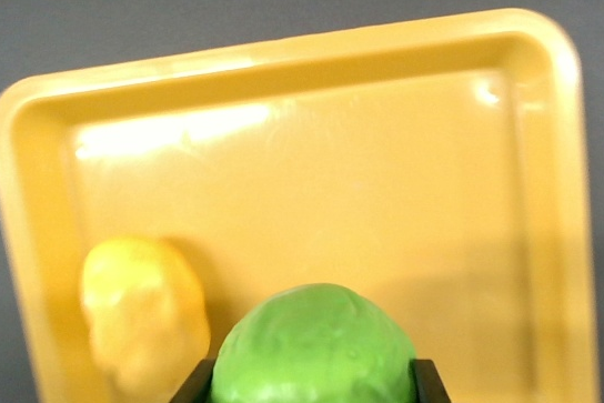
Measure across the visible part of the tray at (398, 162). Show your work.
Real size ≈ 33.9 cm
Edges: (9, 255), (587, 221)
Apparent size = √((587 − 9)² + (255 − 221)²) = 579 px
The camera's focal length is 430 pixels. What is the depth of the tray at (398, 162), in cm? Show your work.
Depth = focal length × real size ÷ apparent size = 430 × 33.9 ÷ 579 = 25.2 cm
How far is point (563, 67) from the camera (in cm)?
22.8
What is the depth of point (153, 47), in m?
0.263
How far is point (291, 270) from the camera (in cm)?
27.5
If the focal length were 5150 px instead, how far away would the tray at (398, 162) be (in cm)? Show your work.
Depth = focal length × real size ÷ apparent size = 5150 × 33.9 ÷ 579 = 301.5 cm
